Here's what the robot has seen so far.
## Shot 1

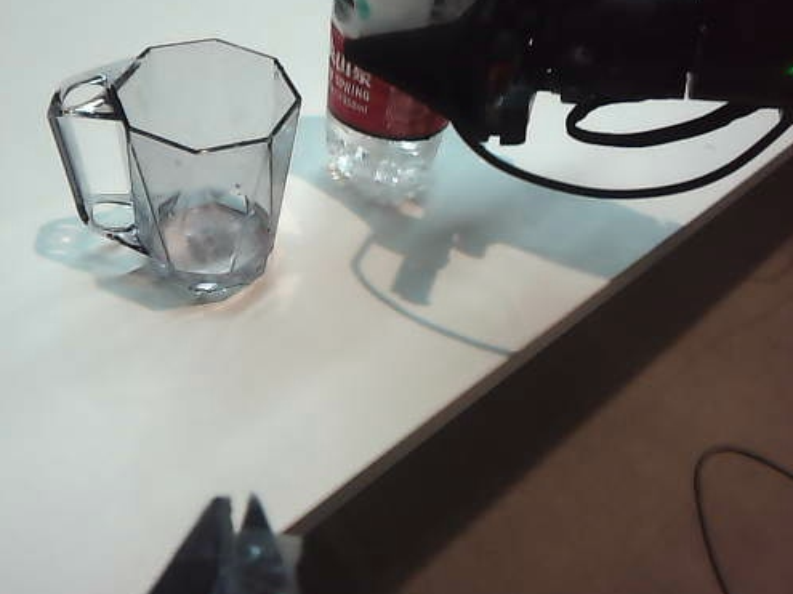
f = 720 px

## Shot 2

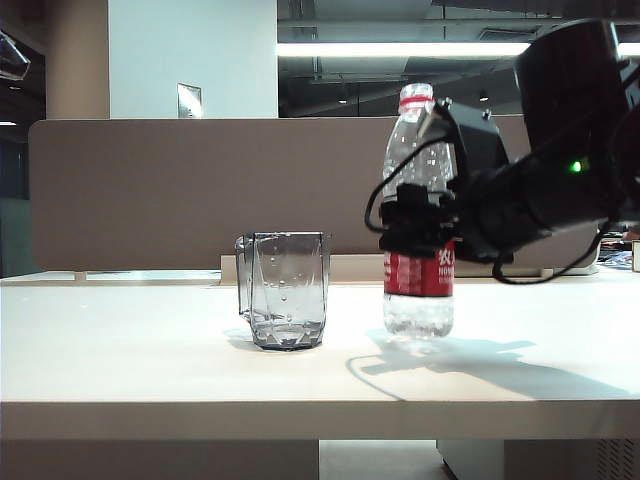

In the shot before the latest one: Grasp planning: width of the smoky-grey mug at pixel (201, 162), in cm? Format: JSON {"result_cm": 10.6}
